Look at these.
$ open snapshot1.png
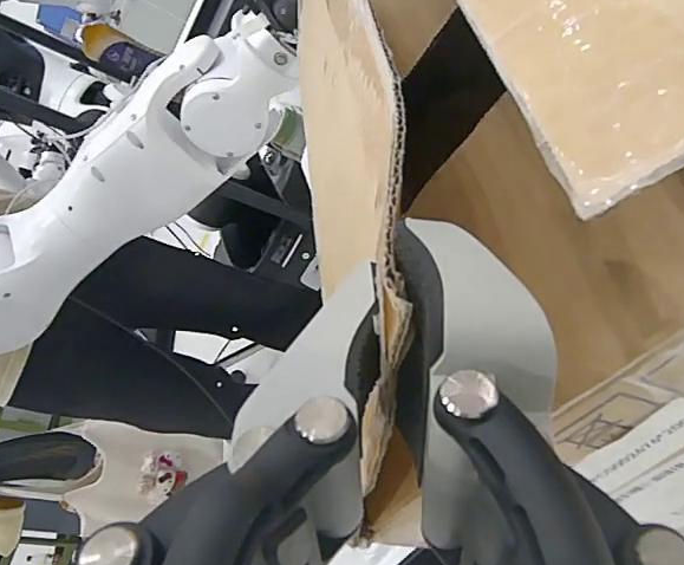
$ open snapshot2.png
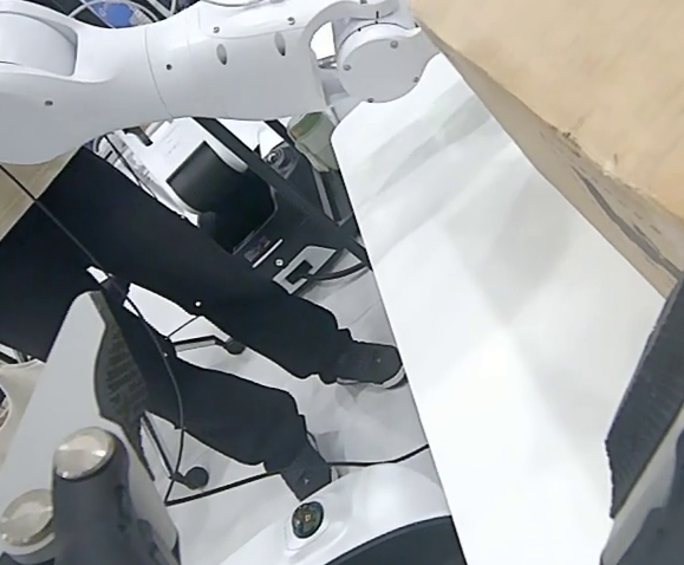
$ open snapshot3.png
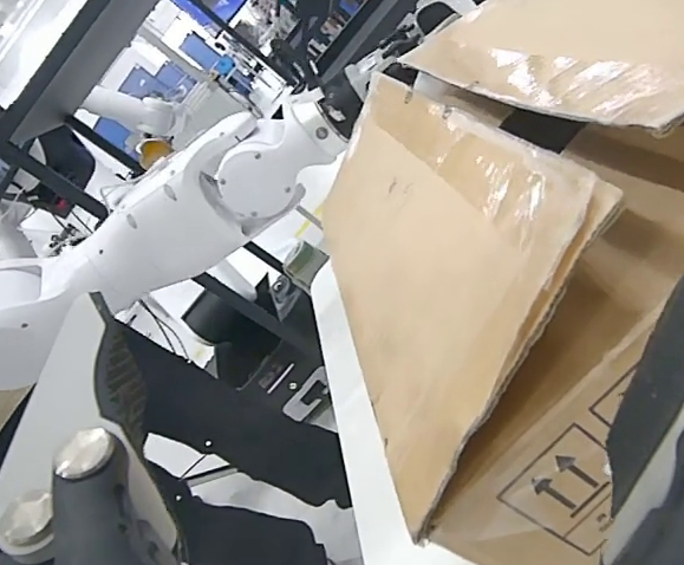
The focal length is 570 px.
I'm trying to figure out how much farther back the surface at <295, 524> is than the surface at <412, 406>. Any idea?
101.4 centimetres
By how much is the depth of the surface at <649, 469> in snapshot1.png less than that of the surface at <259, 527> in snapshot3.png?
97.4 centimetres
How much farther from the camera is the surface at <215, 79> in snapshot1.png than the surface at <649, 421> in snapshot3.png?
39.8 centimetres
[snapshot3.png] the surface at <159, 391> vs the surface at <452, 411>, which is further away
The surface at <159, 391>
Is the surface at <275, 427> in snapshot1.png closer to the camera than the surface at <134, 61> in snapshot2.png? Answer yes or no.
Yes
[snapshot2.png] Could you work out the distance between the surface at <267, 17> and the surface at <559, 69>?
35.1 centimetres
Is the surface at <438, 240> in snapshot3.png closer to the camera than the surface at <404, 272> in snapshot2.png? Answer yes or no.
Yes
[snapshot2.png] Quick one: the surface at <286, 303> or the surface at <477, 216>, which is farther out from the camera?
The surface at <286, 303>
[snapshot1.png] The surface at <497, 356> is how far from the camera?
8.9 centimetres
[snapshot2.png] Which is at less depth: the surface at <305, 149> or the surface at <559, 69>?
The surface at <559, 69>
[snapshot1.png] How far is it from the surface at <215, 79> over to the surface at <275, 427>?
44.9 centimetres
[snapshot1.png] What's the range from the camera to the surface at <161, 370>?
99.6 centimetres
